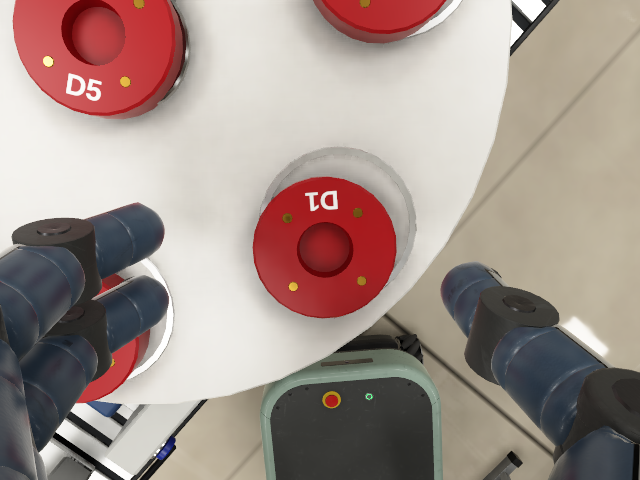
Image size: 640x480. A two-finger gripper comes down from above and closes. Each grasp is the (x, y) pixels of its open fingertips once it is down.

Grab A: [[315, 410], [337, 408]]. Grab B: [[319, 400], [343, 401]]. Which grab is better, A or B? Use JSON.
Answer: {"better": "B", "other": "slips"}

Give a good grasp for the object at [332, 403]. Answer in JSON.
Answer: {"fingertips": [[320, 401], [342, 399]]}

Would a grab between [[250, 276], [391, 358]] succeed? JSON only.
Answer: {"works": false, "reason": "slips"}

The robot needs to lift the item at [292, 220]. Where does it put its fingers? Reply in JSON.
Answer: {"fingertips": [[231, 266], [417, 222]]}

